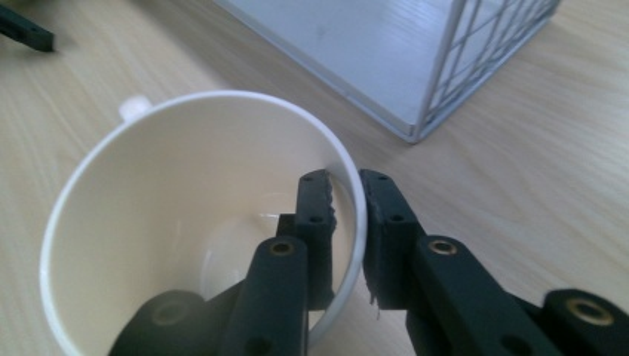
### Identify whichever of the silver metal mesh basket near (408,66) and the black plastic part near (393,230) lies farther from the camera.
the silver metal mesh basket

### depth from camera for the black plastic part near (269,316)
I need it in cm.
6.3 cm

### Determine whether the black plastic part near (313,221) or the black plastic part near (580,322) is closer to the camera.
the black plastic part near (580,322)

